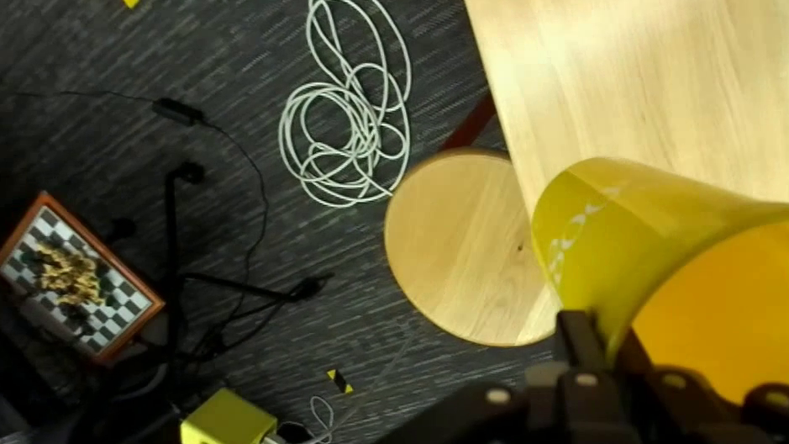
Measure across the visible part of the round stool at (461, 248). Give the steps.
True size: about 32.5 cm
Endpoints: (431, 157), (493, 345)
Size in the image = sqrt((493 - 431)^2 + (345 - 157)^2) = 198 px
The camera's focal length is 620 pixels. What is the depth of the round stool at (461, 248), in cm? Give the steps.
Distance = focal length * true size / size in the image = 620 * 32.5 / 198 = 101.8 cm
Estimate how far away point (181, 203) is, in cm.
201.2
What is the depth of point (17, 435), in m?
3.002
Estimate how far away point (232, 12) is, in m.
1.625
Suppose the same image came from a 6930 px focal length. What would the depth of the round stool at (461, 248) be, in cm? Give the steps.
Distance = focal length * true size / size in the image = 6930 * 32.5 / 198 = 1137.5 cm
